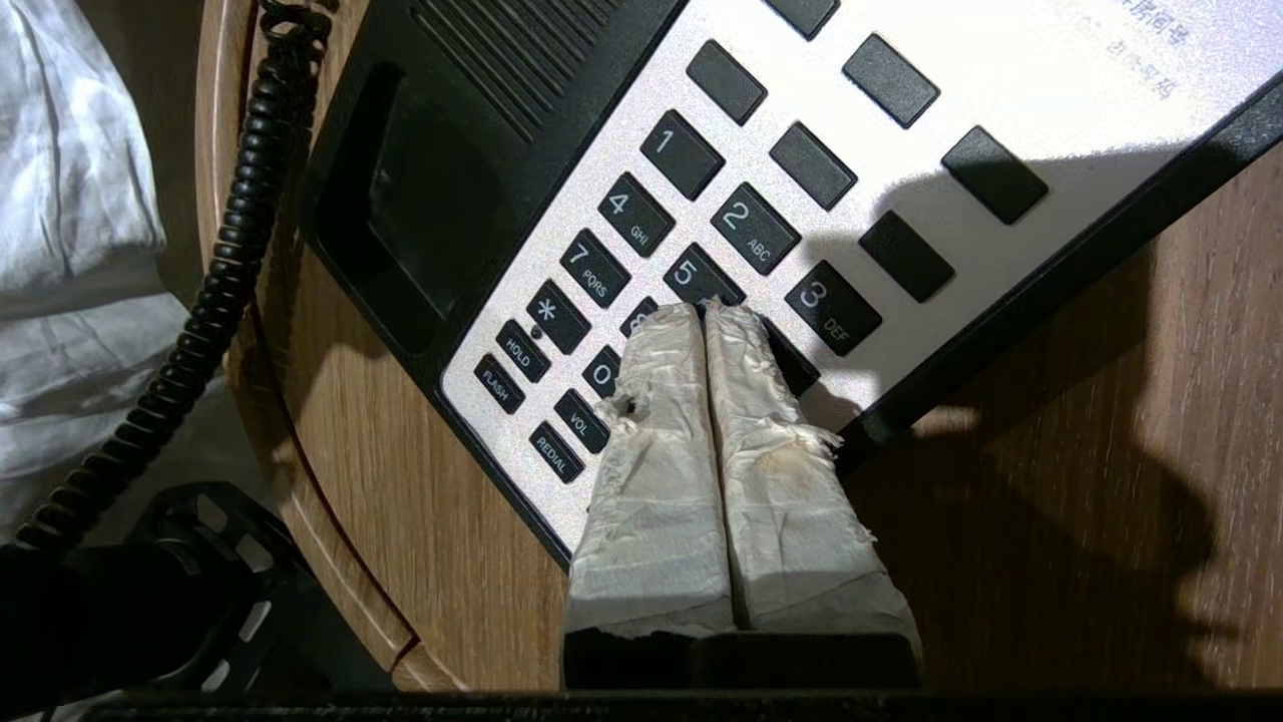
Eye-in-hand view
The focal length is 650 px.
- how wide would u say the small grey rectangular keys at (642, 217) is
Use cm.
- 1.1 centimeters
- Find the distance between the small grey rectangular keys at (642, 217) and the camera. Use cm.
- 13.6 centimeters
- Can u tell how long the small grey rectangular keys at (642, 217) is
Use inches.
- 0.6 inches
